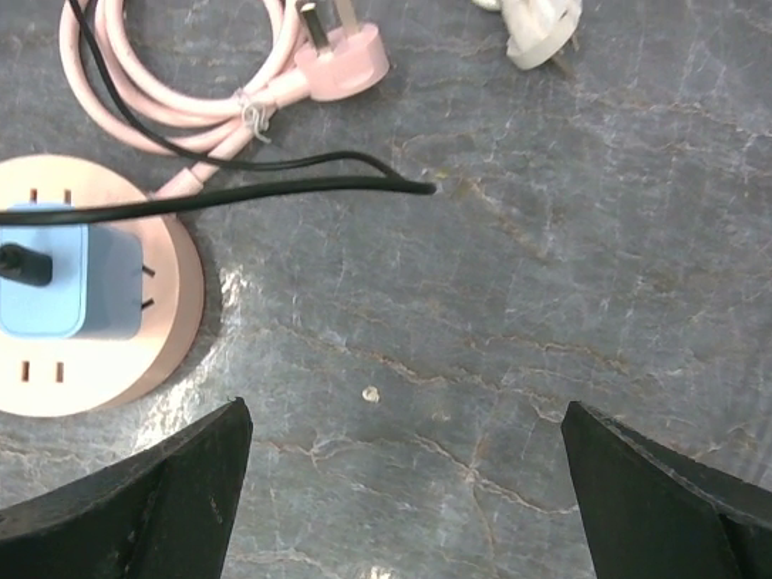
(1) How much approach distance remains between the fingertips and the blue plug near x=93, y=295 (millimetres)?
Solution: 43 millimetres
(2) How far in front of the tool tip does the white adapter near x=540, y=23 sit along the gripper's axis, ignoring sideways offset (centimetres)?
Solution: 15.5 centimetres
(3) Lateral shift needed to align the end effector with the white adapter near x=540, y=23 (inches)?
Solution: 2.1 inches to the right
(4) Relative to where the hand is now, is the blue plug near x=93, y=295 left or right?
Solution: left
